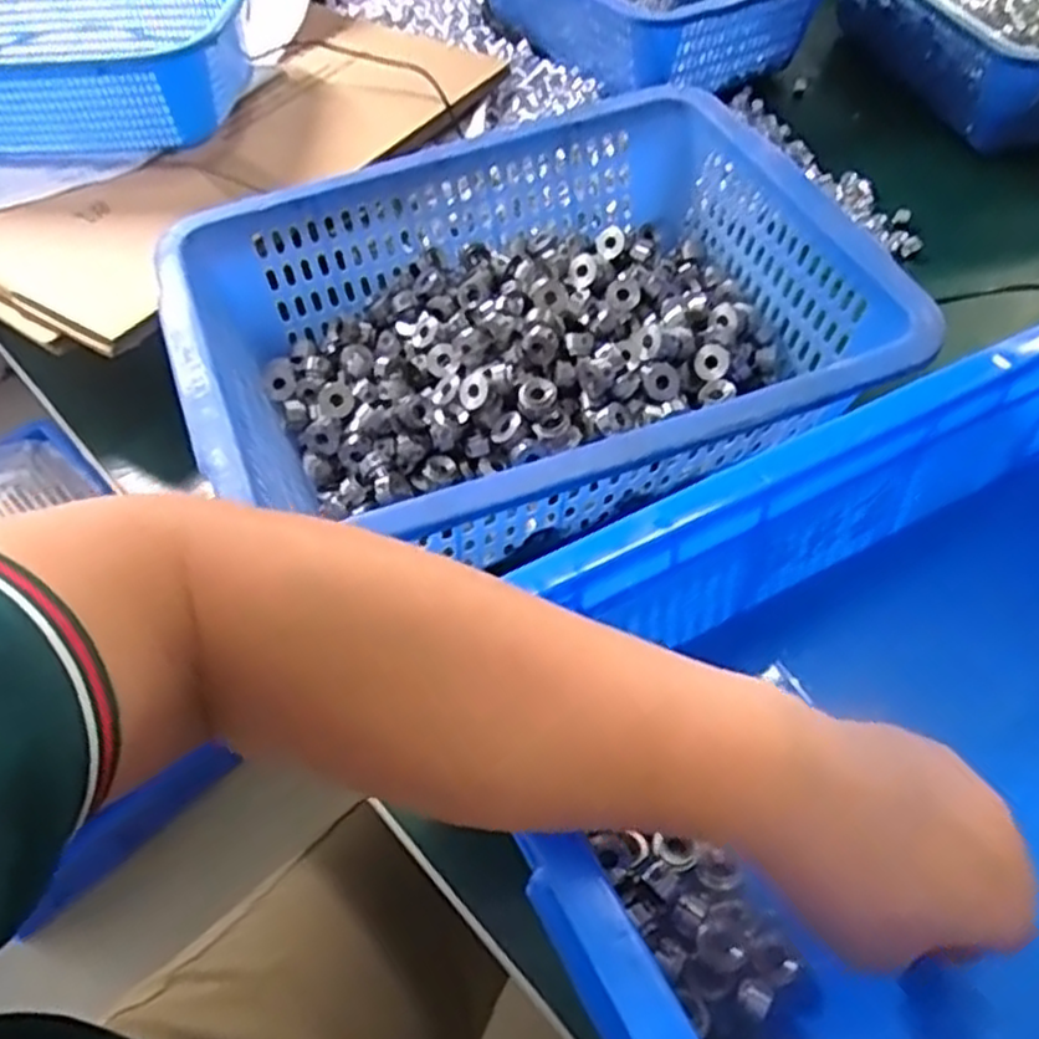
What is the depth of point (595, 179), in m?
0.447
